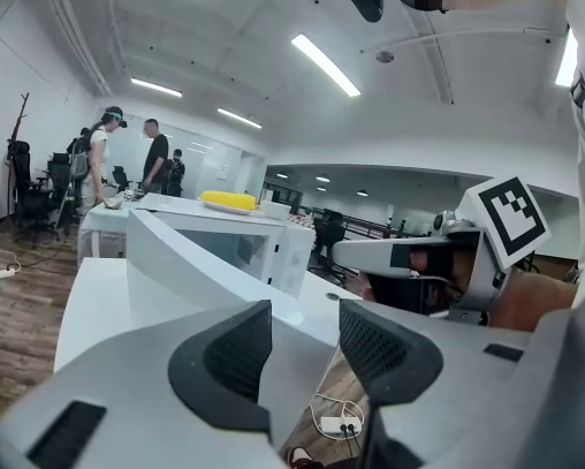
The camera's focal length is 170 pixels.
1. The spot at pixel (x=243, y=101) is further than the spot at pixel (x=425, y=309) by how much in meters?
4.07
2. Figure out whether the spot at pixel (x=394, y=83) or the spot at pixel (x=335, y=125) is nearer the camera.
spot at pixel (x=394, y=83)
3. What distance is the spot at pixel (x=382, y=76) from the camera at in meters?
2.09
4. How far from the camera would you say the spot at pixel (x=220, y=173) is in meters?
5.08
5. Please tell me the depth of the spot at pixel (x=312, y=266) as seen from the camera. (in meters)
2.98
